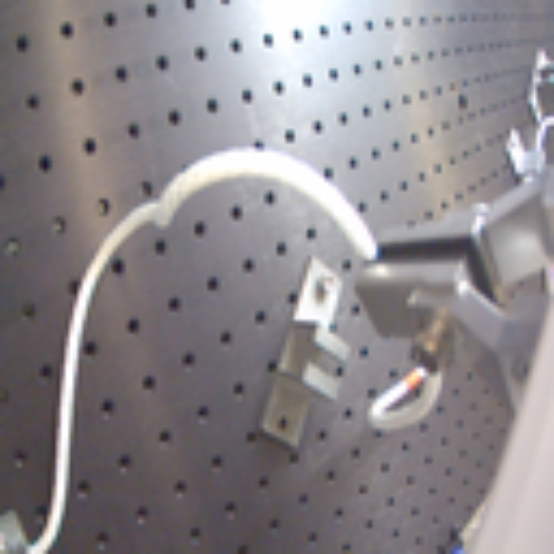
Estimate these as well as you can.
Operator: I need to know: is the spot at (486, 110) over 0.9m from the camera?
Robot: no
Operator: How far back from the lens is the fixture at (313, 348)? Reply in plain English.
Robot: It's about 0.263m away.
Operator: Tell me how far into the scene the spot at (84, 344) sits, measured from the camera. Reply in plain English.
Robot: Estimated at 0.210m.
